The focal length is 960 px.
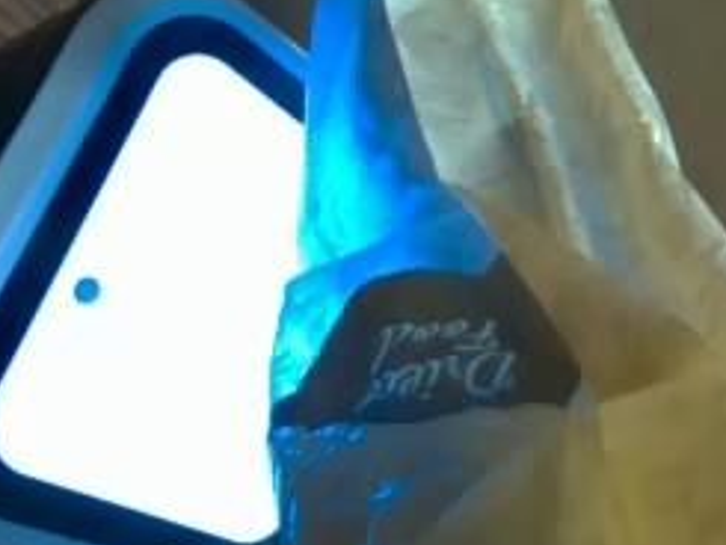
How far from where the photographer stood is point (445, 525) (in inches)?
2.88

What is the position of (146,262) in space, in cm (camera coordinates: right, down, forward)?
(-3.2, -0.2, 15.6)

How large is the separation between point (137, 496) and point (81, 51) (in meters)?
0.07

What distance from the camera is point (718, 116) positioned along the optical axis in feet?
0.78

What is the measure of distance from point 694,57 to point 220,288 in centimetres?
13.5

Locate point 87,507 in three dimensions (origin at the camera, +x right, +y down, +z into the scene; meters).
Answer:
(-0.039, 0.034, 0.151)

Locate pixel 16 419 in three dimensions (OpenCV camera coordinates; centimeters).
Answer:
(-4.7, 2.0, 14.5)

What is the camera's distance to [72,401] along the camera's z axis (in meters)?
0.15

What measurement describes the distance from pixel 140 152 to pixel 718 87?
0.485ft

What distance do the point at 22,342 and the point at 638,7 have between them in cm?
15.7

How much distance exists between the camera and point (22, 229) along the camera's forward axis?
144mm

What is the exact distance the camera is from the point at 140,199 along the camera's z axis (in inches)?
6.11

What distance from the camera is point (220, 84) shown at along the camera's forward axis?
163 millimetres

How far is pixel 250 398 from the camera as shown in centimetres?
17.0

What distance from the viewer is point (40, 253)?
14.5 centimetres

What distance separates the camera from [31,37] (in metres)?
0.17

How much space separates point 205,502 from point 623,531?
0.10 meters
